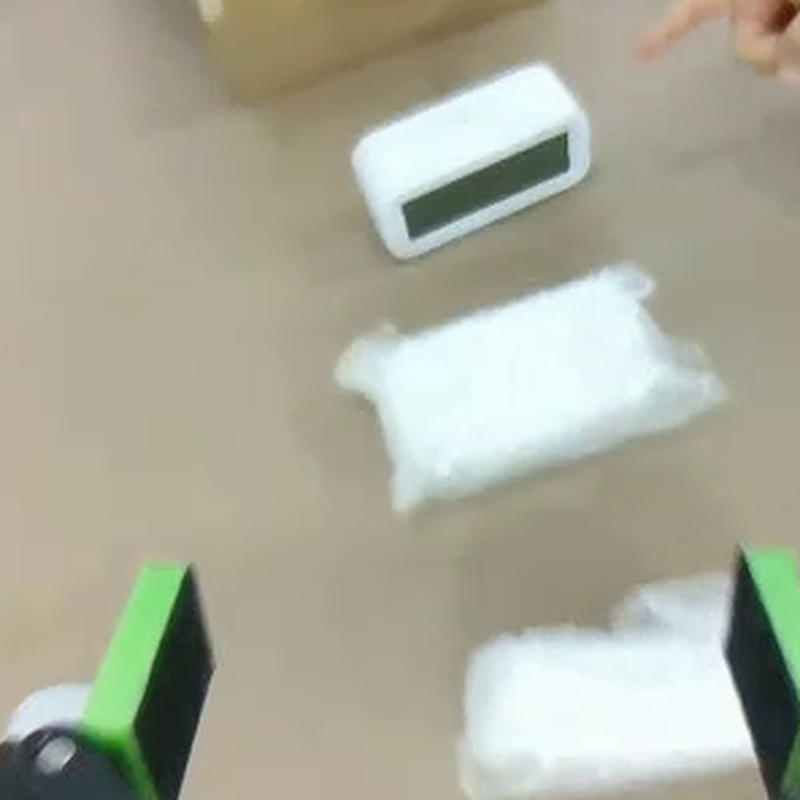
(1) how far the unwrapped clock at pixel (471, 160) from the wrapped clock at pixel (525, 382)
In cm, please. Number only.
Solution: 13
